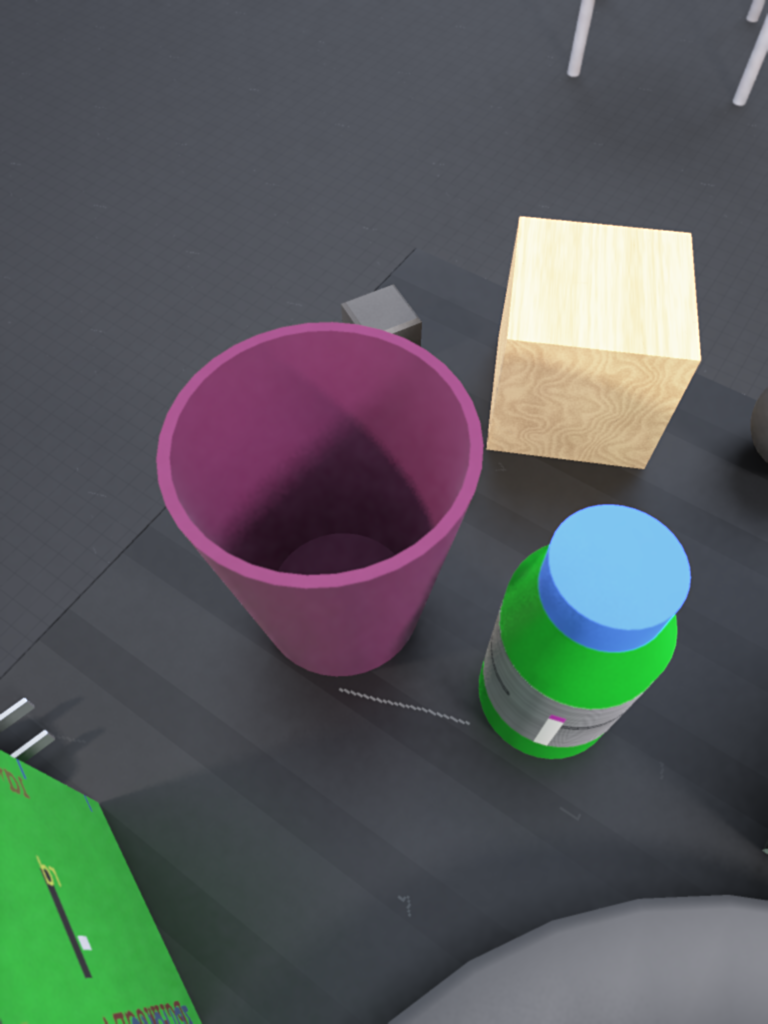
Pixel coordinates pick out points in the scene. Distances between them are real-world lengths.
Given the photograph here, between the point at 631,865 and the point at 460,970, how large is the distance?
0.062 metres

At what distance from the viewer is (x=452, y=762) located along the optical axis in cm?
22.5

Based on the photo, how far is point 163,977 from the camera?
7.20 inches

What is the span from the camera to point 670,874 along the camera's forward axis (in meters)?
0.209

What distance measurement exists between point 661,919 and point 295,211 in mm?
1524

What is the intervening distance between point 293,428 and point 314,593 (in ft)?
0.239

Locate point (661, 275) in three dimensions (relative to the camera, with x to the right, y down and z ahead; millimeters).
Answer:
(92, -79, 248)

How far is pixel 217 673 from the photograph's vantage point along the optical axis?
0.240 meters

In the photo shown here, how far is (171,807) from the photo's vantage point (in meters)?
0.219

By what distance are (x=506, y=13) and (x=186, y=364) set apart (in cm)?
134.7

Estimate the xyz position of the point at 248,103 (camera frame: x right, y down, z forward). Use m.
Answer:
(-0.309, -0.932, 1.705)

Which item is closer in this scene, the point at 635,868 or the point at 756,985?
the point at 756,985

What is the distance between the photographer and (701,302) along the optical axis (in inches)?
53.99

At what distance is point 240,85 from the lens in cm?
174.2

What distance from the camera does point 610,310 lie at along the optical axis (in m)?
0.240

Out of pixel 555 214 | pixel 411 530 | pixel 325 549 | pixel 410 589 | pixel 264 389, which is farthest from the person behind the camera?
pixel 555 214
